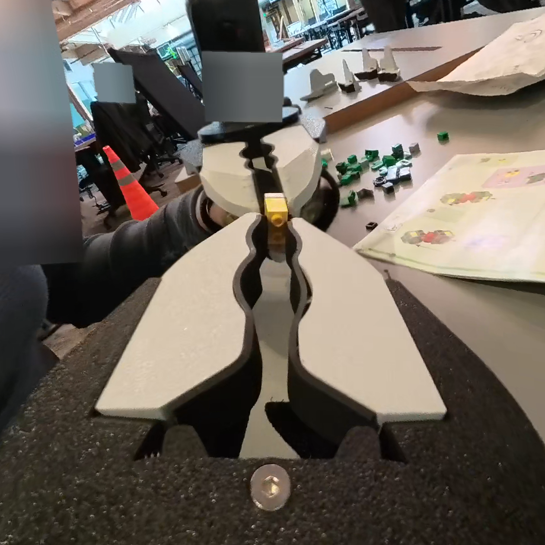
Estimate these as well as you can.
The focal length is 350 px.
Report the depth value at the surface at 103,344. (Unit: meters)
0.077 m

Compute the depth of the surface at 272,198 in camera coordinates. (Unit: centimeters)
14.4 cm

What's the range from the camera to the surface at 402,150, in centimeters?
42.5 cm

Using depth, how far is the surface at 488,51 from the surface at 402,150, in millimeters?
224 mm

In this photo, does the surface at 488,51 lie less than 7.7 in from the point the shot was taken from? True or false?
false

